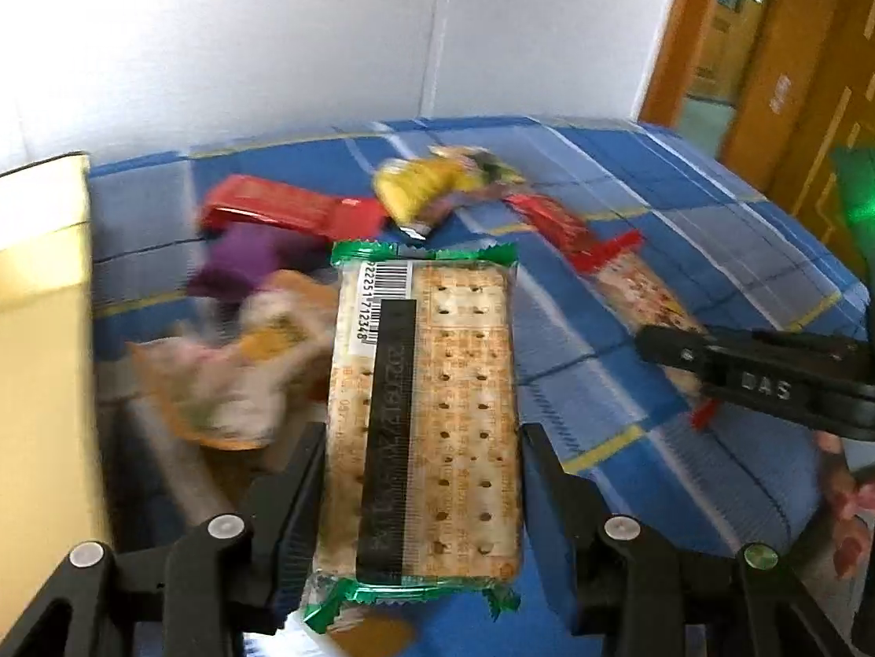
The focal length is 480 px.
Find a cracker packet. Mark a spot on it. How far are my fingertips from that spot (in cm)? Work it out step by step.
Where the fingertips would meet: at (420, 432), depth ≈ 13.1 cm
Cracker packet: at (424, 484), depth ≈ 9.9 cm
Forward = object depth - fingertip depth = 9.9 - 13.1 = -3.2 cm
Right of the fingertips ≈ 0.1 cm
Down from the fingertips ≈ 0.3 cm
Straight-line distance = sqrt(forward^2 + right^2 + down^2) = sqrt((-3.2)^2 + 0.1^2 + 0.3^2) = 3.2 cm
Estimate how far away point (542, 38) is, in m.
0.49
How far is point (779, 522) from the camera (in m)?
0.17
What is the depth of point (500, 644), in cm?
13.6
